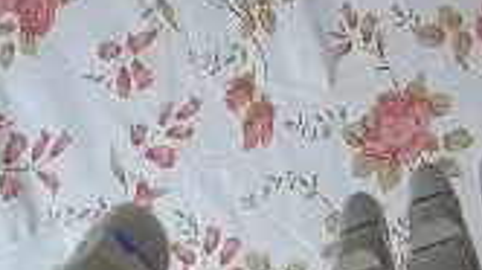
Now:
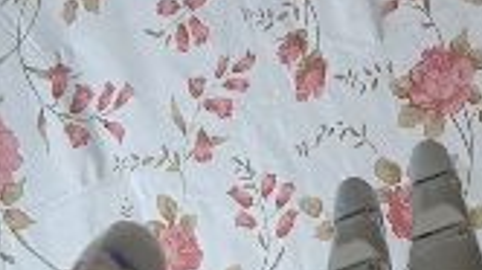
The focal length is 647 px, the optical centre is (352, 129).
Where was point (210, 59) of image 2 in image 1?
[153, 105]
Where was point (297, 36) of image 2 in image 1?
[245, 80]
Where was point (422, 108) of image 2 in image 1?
[377, 157]
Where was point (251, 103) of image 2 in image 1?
[195, 152]
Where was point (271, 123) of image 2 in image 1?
[216, 173]
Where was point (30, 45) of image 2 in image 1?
out of view
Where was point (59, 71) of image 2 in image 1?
out of view
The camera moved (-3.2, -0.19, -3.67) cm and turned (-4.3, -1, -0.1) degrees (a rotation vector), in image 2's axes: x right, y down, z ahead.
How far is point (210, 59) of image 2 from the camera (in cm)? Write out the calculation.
Same point in image 1: (153, 105)
Lens distortion: small, but non-square pixels can throw off triangulation
Estimated depth ~ 60.1 cm
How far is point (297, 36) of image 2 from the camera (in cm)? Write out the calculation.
Same point in image 1: (245, 80)
Lens distortion: small, but non-square pixels can throw off triangulation
Estimated depth ~ 58.8 cm
